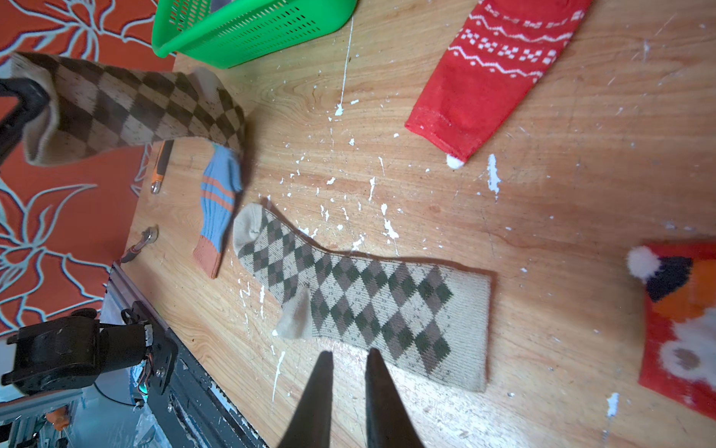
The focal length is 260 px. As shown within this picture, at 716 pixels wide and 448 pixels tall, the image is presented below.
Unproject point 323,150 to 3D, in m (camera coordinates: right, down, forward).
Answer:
(-0.040, -0.079, 0.293)

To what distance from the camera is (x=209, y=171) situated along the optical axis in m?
0.383

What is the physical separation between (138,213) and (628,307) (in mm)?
794

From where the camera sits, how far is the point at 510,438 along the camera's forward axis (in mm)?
169

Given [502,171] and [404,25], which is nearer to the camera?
[502,171]

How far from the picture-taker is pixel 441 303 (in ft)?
0.660

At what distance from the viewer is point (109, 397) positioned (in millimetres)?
501

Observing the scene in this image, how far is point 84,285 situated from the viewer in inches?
23.47

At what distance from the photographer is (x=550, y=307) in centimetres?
16.7

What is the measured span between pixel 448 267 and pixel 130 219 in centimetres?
78.9

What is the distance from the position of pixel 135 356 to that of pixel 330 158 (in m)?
0.446

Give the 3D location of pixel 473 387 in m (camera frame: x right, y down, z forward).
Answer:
(0.077, 0.102, 0.177)

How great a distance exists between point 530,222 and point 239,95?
43.8 centimetres

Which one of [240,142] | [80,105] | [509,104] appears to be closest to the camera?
[509,104]

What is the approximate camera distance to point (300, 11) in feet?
0.881

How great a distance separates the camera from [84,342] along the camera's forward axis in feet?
1.146

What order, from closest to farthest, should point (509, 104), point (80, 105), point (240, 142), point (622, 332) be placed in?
point (622, 332)
point (509, 104)
point (80, 105)
point (240, 142)

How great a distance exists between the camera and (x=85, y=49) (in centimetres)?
52.8

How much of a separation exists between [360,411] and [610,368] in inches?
6.88

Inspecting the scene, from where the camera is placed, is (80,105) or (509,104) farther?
(80,105)

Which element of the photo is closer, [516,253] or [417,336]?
[516,253]

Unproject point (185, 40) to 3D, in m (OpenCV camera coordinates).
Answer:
(-0.225, -0.222, 0.323)

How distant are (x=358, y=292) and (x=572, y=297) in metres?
0.154
